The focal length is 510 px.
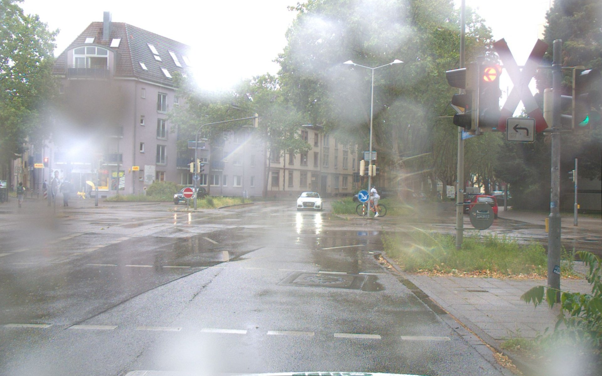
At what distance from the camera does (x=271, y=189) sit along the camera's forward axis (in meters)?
74.4

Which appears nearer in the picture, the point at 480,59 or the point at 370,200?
the point at 480,59

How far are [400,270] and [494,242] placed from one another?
12.0ft

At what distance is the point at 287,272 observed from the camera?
8775 mm

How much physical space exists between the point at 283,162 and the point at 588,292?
69.8 metres

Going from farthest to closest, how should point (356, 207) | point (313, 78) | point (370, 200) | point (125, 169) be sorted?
1. point (125, 169)
2. point (313, 78)
3. point (356, 207)
4. point (370, 200)

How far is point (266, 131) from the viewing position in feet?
208

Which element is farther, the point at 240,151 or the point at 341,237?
the point at 240,151

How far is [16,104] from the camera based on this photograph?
114ft

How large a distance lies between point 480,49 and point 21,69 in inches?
1477

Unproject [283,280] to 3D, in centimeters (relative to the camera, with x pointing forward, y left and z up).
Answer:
(813, 36, -147)

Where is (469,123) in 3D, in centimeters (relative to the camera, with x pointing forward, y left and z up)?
(729, -235, 85)

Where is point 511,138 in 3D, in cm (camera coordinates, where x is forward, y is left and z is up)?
(700, -284, 62)

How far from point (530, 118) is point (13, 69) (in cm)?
4149

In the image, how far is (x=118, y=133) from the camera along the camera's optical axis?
52392 mm

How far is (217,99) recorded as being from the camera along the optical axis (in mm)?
53028

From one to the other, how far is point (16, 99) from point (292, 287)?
3577cm

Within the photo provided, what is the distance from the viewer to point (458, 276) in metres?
8.97

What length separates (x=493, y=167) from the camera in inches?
280

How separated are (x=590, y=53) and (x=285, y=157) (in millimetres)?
71095

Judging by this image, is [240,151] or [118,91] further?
[240,151]

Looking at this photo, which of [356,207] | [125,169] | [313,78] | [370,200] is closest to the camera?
[370,200]

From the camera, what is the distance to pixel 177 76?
55.2 m
